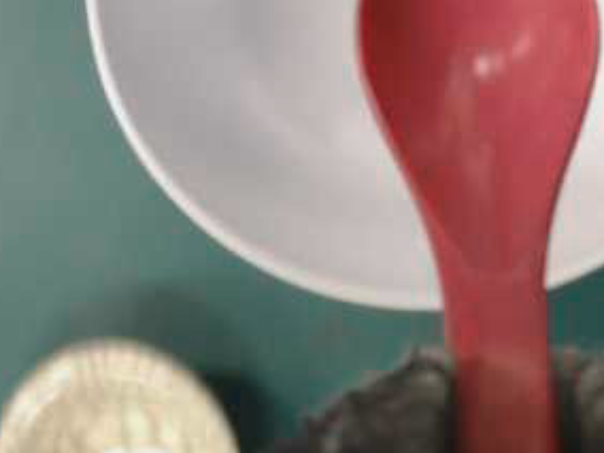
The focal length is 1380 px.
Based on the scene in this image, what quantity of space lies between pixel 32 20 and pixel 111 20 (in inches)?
3.18

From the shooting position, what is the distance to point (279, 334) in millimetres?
356

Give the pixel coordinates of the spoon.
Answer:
[481, 71]

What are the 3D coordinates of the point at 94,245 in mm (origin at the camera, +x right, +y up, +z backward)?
(-54, -5, -369)

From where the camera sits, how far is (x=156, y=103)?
309mm

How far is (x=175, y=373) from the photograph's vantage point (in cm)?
33.1

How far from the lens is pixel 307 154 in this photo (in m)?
0.336

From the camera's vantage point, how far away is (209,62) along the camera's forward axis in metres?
0.332

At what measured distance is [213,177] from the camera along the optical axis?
30.6cm

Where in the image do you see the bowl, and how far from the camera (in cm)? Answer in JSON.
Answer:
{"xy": [222, 24], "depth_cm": 33.9}

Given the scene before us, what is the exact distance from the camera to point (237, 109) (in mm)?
332

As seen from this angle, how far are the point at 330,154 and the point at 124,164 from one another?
0.204ft

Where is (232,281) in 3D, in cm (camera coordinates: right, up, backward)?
(-1.8, -1.4, -36.0)

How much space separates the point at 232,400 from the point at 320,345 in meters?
0.027

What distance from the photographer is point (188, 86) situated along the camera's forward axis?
0.322 metres
